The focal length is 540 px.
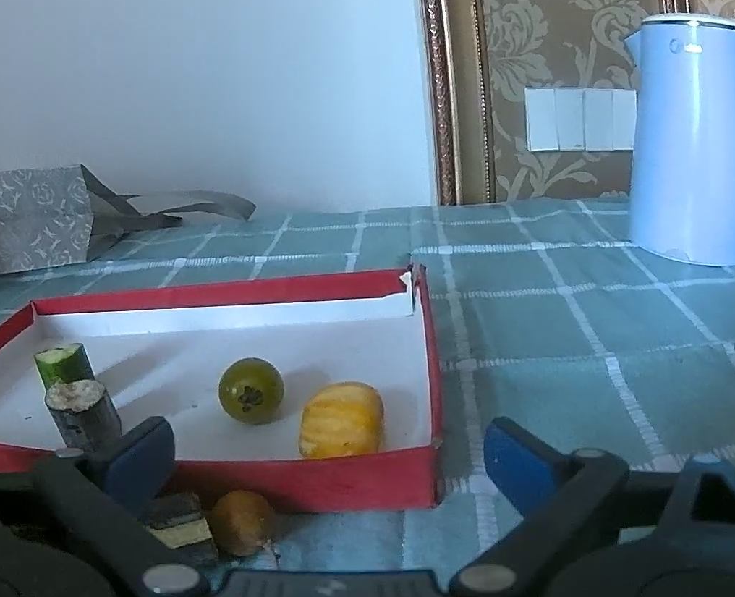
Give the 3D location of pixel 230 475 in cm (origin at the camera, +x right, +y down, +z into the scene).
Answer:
(-5.5, 7.1, 20.5)

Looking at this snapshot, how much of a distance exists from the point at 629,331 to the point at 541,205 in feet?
1.044

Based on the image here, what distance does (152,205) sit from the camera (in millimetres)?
677

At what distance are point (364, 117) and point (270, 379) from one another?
607 mm

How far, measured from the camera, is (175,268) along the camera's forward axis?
1.745 feet

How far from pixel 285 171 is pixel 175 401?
1.914 ft

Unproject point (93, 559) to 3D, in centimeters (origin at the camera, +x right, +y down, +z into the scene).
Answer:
(-3.7, 3.6, 6.1)

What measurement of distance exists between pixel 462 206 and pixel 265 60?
380mm

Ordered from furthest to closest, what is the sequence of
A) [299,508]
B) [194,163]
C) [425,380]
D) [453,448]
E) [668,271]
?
1. [194,163]
2. [668,271]
3. [425,380]
4. [453,448]
5. [299,508]

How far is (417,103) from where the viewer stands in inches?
30.69

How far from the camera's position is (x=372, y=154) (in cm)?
81.1

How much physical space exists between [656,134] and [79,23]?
34.19 inches

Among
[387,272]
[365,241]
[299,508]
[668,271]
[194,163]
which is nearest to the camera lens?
[299,508]

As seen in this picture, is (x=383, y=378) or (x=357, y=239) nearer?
(x=383, y=378)

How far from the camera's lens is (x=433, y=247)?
522 mm

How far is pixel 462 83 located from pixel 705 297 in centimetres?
43.9

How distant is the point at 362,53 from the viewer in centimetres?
75.3

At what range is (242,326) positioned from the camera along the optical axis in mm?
385

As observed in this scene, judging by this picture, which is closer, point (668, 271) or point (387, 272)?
point (387, 272)

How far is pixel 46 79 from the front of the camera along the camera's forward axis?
0.767m

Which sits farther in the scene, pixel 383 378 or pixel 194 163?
pixel 194 163

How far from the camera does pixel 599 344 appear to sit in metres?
0.332

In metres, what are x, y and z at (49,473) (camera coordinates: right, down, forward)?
(-0.053, 0.030, 0.076)
